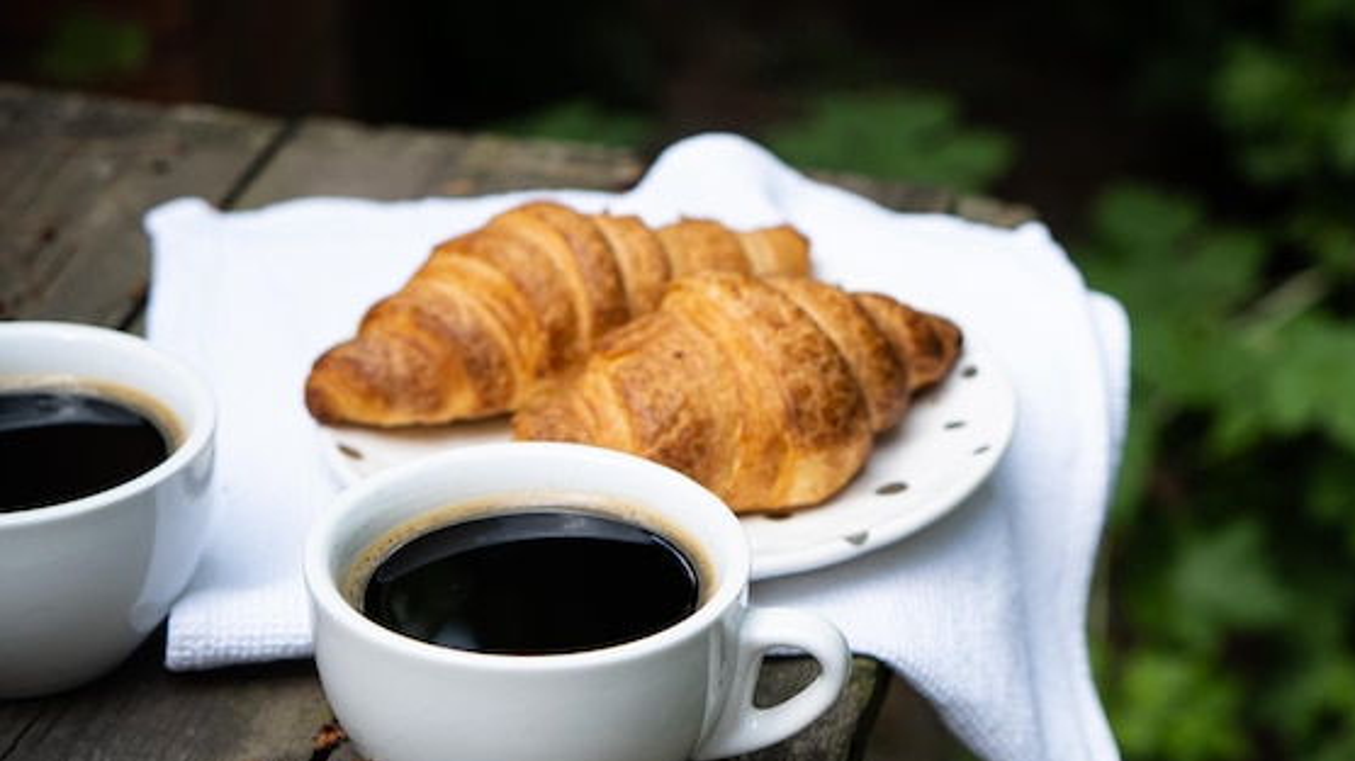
Can you estimate how long the golden baked croissant at x=521, y=309 is?
A: 14.1 cm B: 7.2 cm

A

What's the end-to-end length of the white ceramic rim of cup at x=499, y=460?
A: 10.1 cm B: 3.7 cm C: 6.1 cm

A

How long would the white plate at x=838, y=523 be if I held it up to a ruler?
A: 8.1 cm B: 17.6 cm C: 3.8 cm

B

From where this photo was taken, how far away is the white coffee cup at x=572, y=701?
A: 375.0 cm B: 114.1 cm C: 206.8 cm D: 62.9 cm

D

